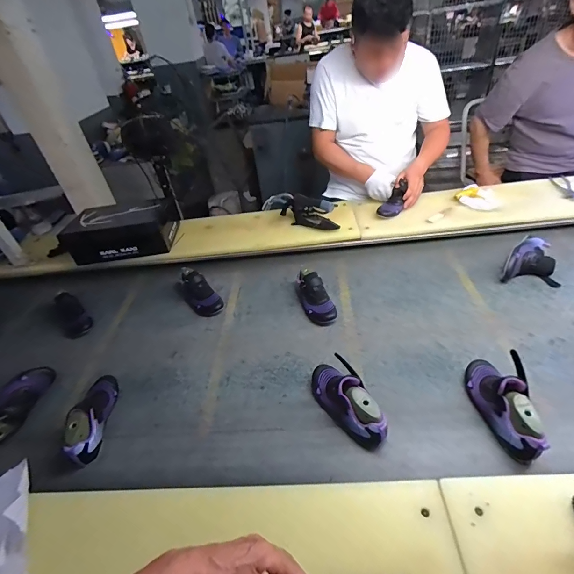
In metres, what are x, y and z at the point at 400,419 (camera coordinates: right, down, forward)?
(0.233, 0.270, 0.706)

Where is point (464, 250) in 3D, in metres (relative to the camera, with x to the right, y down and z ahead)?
(0.576, -0.119, 1.120)

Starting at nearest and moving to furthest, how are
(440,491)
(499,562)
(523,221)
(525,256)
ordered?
(499,562)
(440,491)
(525,256)
(523,221)

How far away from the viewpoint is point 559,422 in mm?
673

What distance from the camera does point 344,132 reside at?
1362mm

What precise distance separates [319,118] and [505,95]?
73.9 cm

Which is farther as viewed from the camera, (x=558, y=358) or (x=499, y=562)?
(x=558, y=358)

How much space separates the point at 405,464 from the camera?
642 mm

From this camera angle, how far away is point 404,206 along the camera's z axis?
4.053ft

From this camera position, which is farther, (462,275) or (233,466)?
(462,275)

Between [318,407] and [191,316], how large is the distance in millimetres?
470

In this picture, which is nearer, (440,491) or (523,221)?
(440,491)

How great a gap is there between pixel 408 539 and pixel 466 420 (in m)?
0.27

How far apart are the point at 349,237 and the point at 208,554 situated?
96.9 centimetres

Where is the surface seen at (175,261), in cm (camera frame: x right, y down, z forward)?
(-40.1, -9.3, 123.6)

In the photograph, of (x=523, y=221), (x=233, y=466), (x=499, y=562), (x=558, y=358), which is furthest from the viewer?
(x=523, y=221)

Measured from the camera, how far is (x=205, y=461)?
0.69 metres

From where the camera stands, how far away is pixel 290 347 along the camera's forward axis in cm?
88.1

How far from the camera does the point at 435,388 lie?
0.75 metres

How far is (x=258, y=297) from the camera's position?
1052mm

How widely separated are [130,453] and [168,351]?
10.58 inches

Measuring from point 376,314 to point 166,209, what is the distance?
95.5 cm

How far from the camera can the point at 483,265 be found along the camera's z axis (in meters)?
1.05
